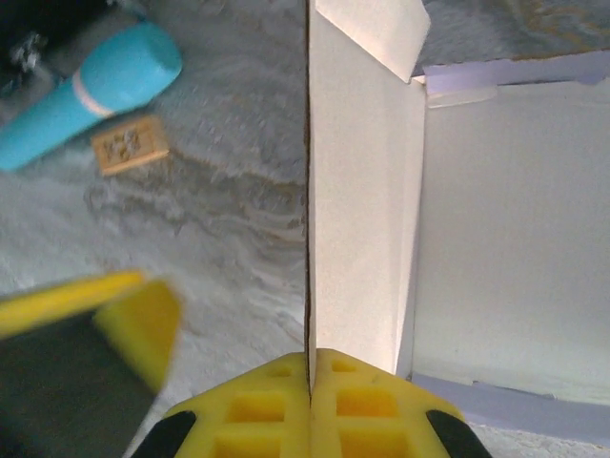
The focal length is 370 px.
- how wide would u say the small tan tile is
I need it in centimeters. No need to be exact. Use a full sentence.
- The breadth of the small tan tile is about 3 cm.
- The small tan tile near (132, 145) and the blue cylinder near (91, 90): distance, in centimeters? No need to be exact. Use a full sentence.
- In the real scene, the small tan tile and the blue cylinder are separated by 5 cm, point to point.
